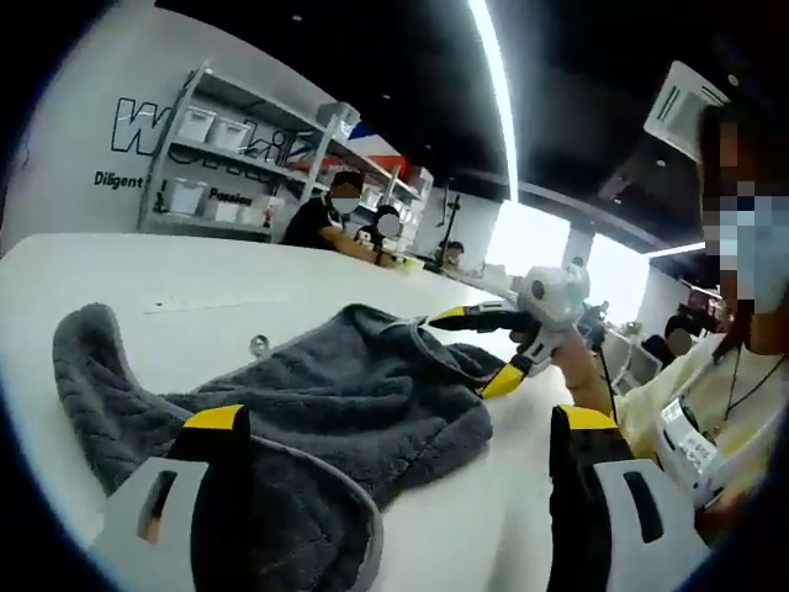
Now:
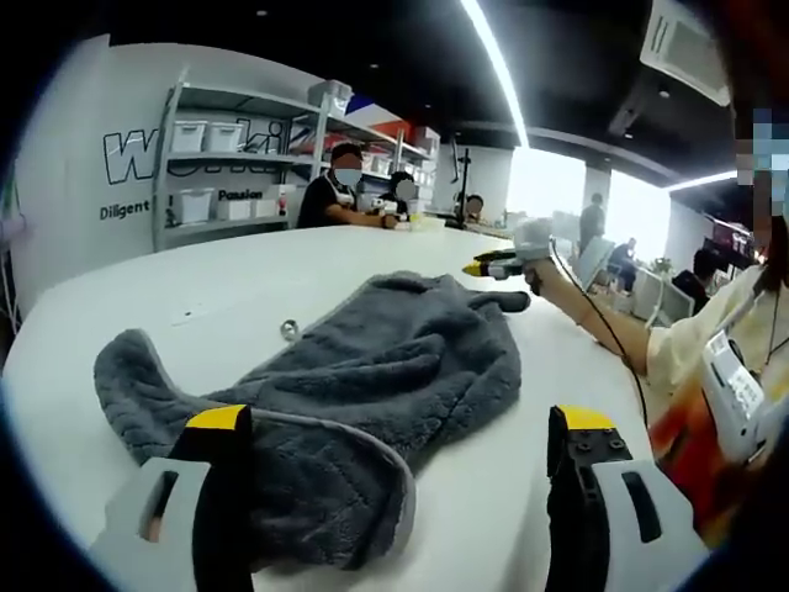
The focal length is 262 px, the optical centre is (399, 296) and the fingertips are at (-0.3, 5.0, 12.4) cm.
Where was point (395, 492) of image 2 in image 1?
[359, 531]
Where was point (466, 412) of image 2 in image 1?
[434, 457]
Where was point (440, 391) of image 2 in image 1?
[409, 433]
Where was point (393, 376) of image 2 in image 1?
[362, 411]
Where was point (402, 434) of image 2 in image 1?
[369, 472]
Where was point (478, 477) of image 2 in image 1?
[443, 524]
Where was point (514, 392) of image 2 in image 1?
[482, 444]
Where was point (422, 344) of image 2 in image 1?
[393, 383]
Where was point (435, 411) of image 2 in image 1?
[403, 452]
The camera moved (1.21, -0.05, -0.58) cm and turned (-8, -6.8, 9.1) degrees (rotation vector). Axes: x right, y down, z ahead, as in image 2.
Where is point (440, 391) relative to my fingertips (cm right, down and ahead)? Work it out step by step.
In image 1: (409, 433)
Lens distortion: small
With the camera's turn undone = (409, 433) rotated by (8, 6.8, -9.1) degrees = (457, 386)
Shift in x = 457 - 440 = 17 px
Pixels from centre = 457 - 399 = 58 px
Depth = (focal length * move right - pixels from centre * move ahead) / shift = (262 * 1.21 - 58 * (-0.58)) / 17 = (317.02 - (-33.64)) / 17 = 350.66 / 17 = 20.6 cm
Right of the camera ~ 3.5 cm
Down from the camera ~ 7.9 cm
From the fingertips = (right, down, depth) - fingertips = (3.5, 7.9, 20.6) - (-0.3, 5.0, 12.4) = (3.8, 2.9, 8.2) cm
Between the fingers? no
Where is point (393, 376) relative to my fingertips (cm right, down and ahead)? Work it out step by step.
In image 1: (362, 411)
Lens distortion: too large to triangulate
Estimated depth ~ 21.3 cm
Right of the camera ~ -0.4 cm
Down from the camera ~ 6.8 cm
From the fingertips = (right, down, depth) - fingertips = (-0.4, 6.8, 21.3) - (-0.3, 5.0, 12.4) = (-0.1, 1.8, 8.9) cm
Between the fingers? no
